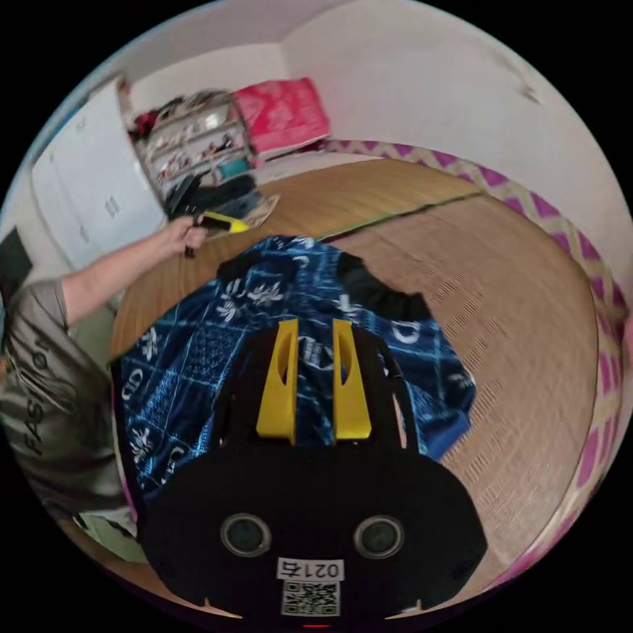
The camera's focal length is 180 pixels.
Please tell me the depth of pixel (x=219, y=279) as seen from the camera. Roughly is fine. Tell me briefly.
Maybe 42 cm.
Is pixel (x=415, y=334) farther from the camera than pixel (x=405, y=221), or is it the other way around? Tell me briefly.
Pixel (x=405, y=221) is further.
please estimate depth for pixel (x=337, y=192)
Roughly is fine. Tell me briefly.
Somewhere near 74 cm.
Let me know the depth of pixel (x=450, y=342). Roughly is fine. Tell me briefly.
Looks like 29 cm.
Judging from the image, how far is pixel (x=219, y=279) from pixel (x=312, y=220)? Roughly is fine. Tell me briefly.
I'd say 36 cm.
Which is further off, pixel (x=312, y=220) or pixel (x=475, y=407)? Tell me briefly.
Pixel (x=312, y=220) sits farther back.
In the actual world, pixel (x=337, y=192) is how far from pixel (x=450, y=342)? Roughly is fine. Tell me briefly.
About 79 cm, straight-line.
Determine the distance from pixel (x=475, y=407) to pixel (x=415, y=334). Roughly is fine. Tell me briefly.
Estimated: 16 cm.
